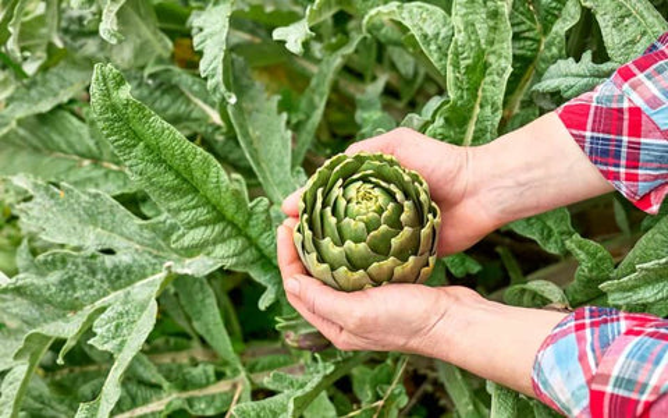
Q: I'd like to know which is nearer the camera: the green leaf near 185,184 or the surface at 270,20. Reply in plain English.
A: The green leaf near 185,184 is the nearer one.
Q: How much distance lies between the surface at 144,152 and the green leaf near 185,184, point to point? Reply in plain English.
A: They're about 0.05 m apart.
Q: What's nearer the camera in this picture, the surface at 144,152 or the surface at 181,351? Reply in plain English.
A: Looks like the surface at 144,152.
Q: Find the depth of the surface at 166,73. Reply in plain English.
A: The depth is 1.25 m.
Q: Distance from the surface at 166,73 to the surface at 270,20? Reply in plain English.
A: About 0.12 m, straight-line.
